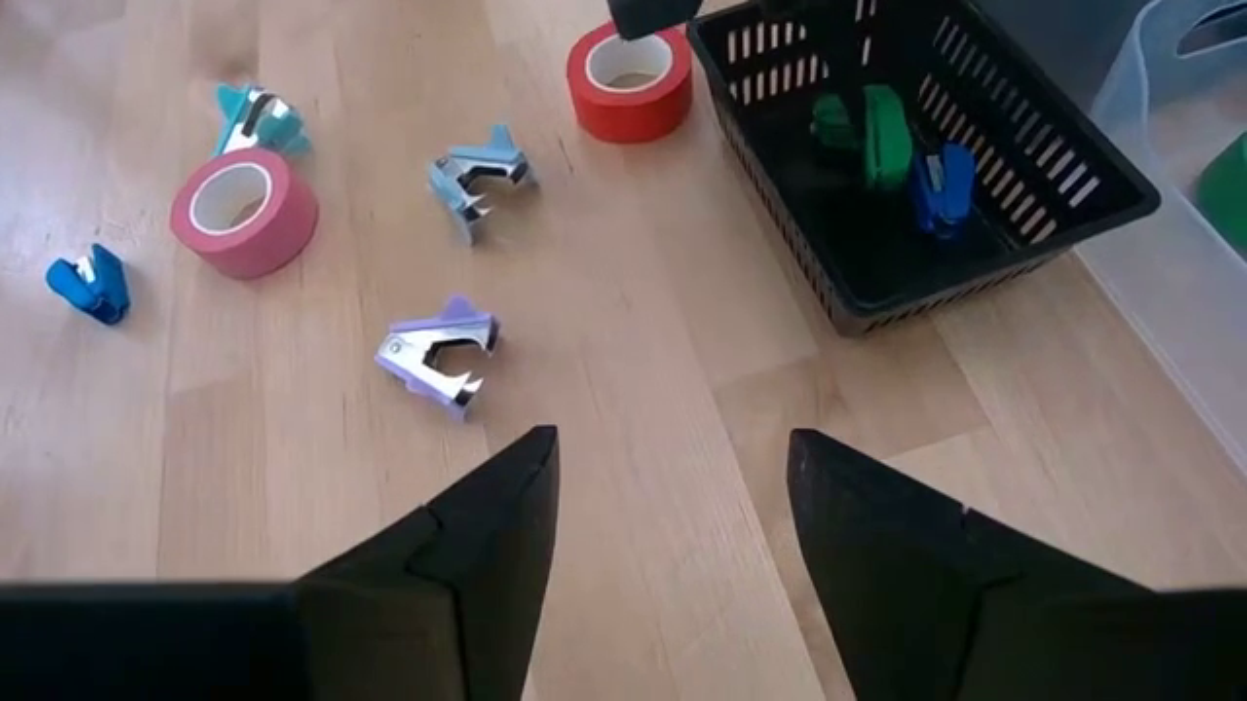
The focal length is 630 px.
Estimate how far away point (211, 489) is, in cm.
26.6
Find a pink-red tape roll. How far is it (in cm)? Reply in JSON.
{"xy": [246, 211], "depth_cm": 31.6}
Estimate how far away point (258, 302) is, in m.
0.305
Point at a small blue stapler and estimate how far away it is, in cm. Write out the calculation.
Pixel: (92, 283)
Opposite edges: (67, 259), (128, 308)
Size in the image = sqrt((128 - 67)^2 + (308 - 259)^2) = 78 px
True size ≈ 3.7 cm
Depth = focal length * true size / size in the image = 630 * 3.7 / 78 = 29.9 cm
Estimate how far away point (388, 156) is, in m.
0.336
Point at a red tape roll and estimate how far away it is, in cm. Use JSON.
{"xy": [632, 82], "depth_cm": 32.7}
